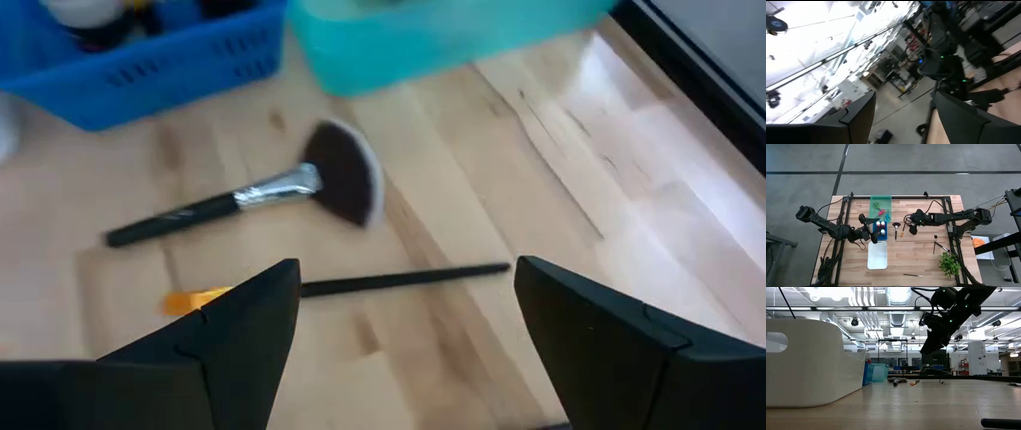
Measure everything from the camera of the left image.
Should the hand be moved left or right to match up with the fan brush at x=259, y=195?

Left

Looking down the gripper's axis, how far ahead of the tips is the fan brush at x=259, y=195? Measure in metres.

About 0.113 metres

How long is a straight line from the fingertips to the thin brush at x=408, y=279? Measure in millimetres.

About 100 millimetres

